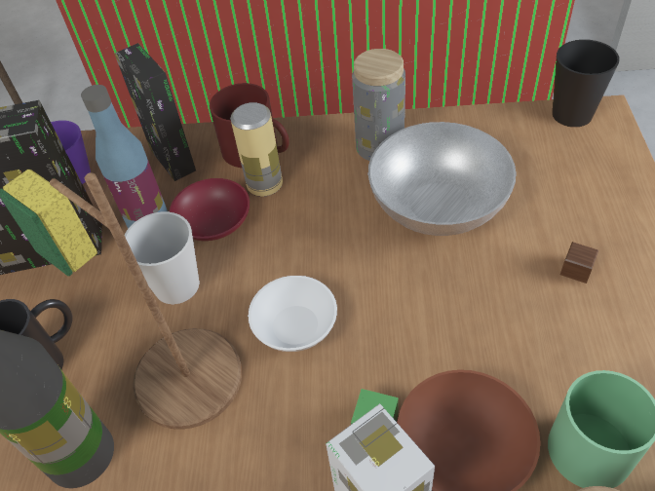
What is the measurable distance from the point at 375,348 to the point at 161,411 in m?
0.256

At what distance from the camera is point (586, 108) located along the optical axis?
0.970 metres

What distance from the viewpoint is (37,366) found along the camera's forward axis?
578 millimetres

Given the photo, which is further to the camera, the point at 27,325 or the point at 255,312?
the point at 255,312

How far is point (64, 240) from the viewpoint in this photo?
636mm

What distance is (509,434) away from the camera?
2.293ft

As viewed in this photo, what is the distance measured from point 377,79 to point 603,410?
47.8 centimetres

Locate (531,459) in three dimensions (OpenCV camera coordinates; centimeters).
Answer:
(20.0, 21.0, 65.8)

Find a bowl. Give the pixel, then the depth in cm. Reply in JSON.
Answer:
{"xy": [442, 177], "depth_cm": 94.9}

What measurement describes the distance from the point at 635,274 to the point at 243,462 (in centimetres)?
52.3

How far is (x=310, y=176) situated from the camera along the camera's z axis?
97.9 centimetres

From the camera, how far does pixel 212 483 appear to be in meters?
0.700

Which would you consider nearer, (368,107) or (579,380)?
(579,380)

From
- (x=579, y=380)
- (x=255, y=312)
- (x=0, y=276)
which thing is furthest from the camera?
(x=0, y=276)

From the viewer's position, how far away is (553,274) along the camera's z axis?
2.748 ft

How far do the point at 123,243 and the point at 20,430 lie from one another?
0.195 m

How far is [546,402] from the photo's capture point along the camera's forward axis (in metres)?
0.731

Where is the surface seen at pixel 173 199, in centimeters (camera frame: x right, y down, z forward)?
(-22.6, -6.8, 97.0)

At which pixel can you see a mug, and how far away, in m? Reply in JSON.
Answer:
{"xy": [609, 424], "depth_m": 0.707}
